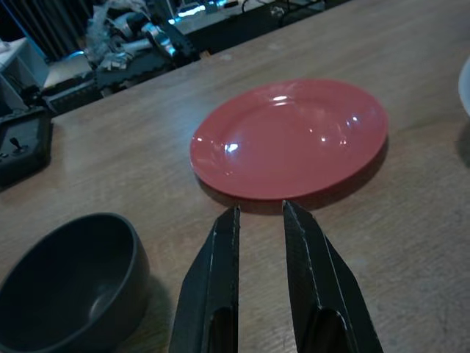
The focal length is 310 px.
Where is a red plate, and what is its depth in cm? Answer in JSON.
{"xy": [289, 139], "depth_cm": 34.6}
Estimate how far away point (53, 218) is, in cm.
35.5
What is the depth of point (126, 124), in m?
0.496
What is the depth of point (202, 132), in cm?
38.3
